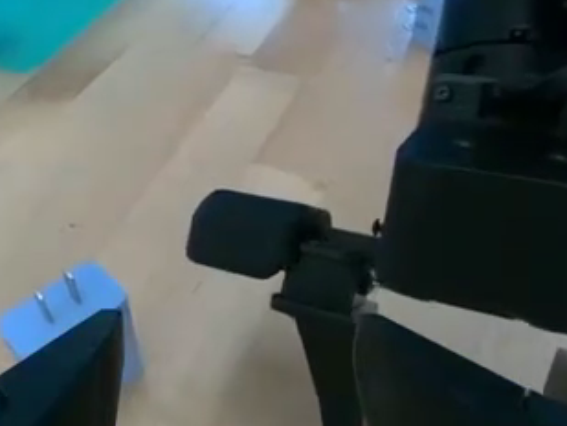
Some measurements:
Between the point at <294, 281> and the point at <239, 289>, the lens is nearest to the point at <294, 281>.
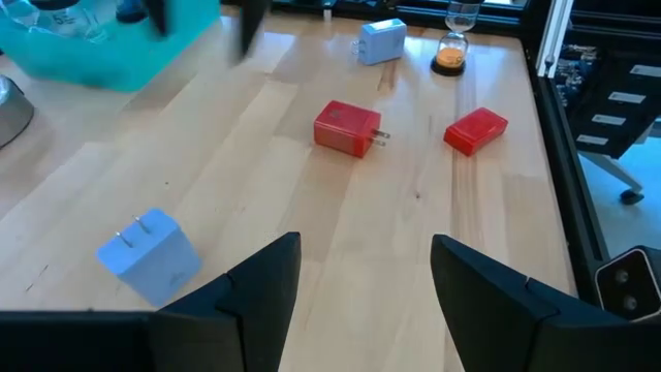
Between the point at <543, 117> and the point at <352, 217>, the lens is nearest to the point at <352, 217>.
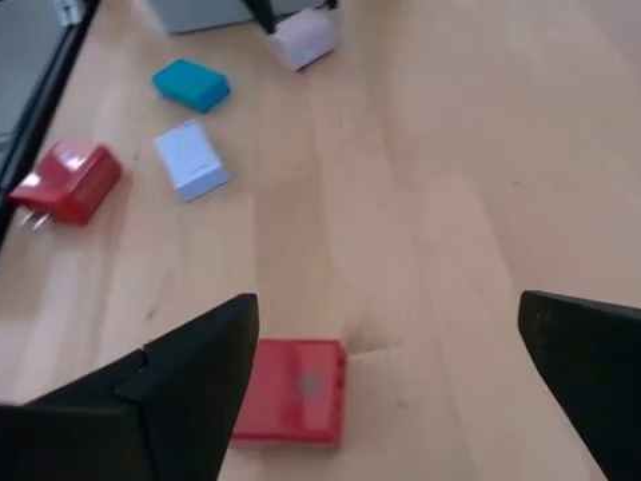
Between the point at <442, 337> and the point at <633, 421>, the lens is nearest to the point at <633, 421>.
